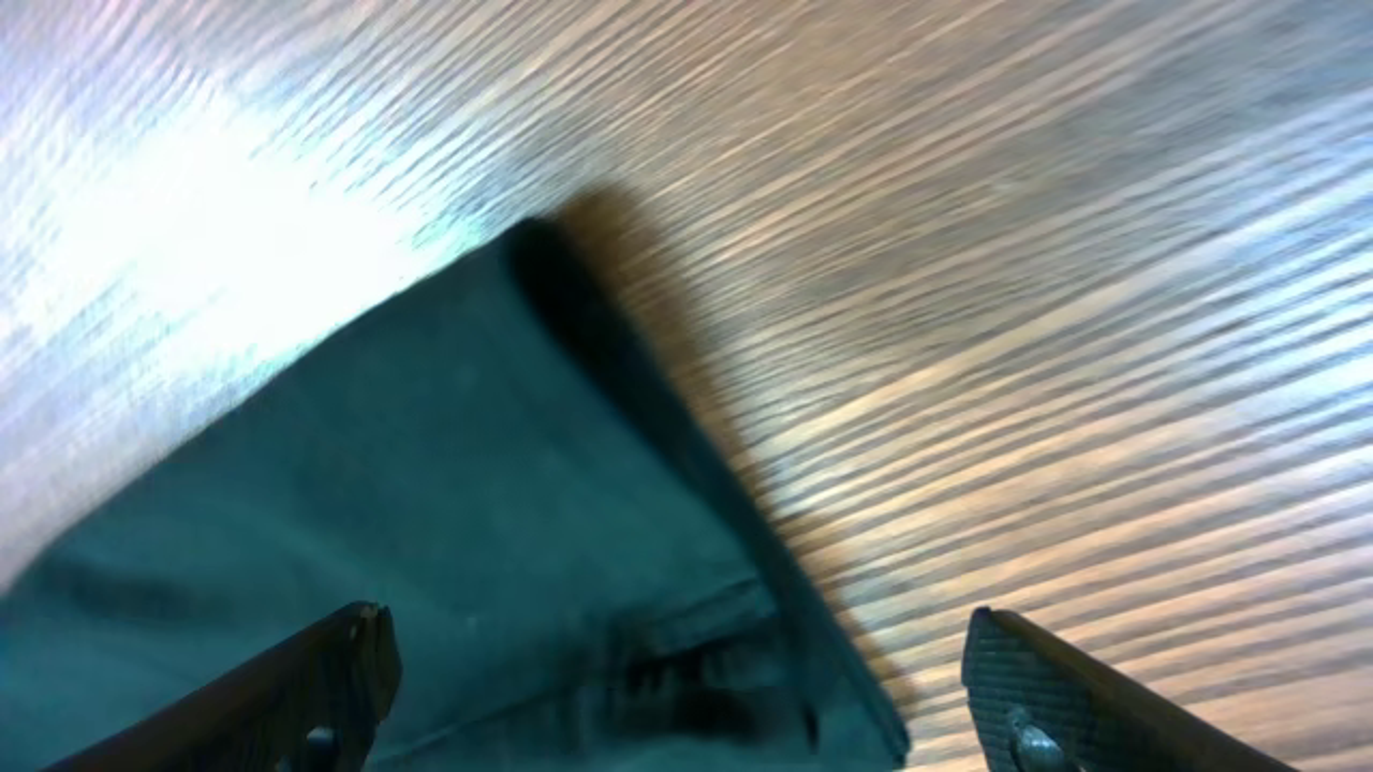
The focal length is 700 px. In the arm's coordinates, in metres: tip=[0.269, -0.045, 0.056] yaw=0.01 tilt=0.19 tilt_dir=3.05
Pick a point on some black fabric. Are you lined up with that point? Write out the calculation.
Black fabric: at (464, 474)
Spot straight below the gripper: (738, 419)
Error right in the picture ≈ -0.067 m
Error up in the picture ≈ -0.021 m
Picture right, in the arm's axes = (cos(yaw), sin(yaw)) = (cos(0.01), sin(0.01)) = (1.000, 0.010)
Picture up, in the arm's axes = (-sin(yaw), cos(yaw)) = (-0.010, 1.000)
Move = error right · picture right + error up · picture up = -0.067 · (1.000, 0.010) + (-0.021) · (-0.010, 1.000) = (-0.067, -0.022) m
Target = tip + move = (0.269, -0.045) + (-0.067, -0.022) = (0.202, -0.067) m
Length of the move = √((-0.067)² + (-0.022)²) = 0.071 m
Lined up (within 0.02 m)? 0.071 ≥ 0.02, so no
